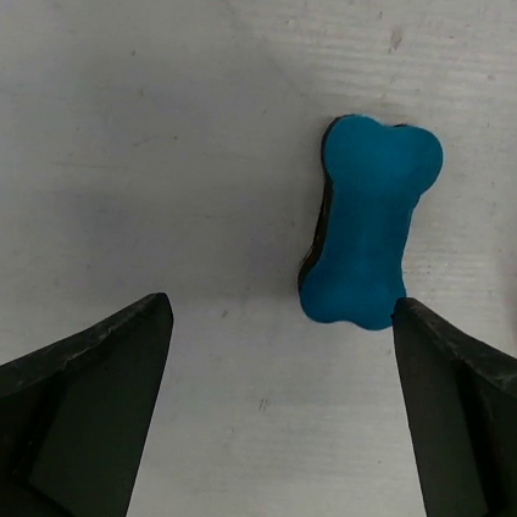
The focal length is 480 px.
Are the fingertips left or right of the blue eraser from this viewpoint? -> Left.
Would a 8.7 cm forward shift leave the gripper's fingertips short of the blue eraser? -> No.
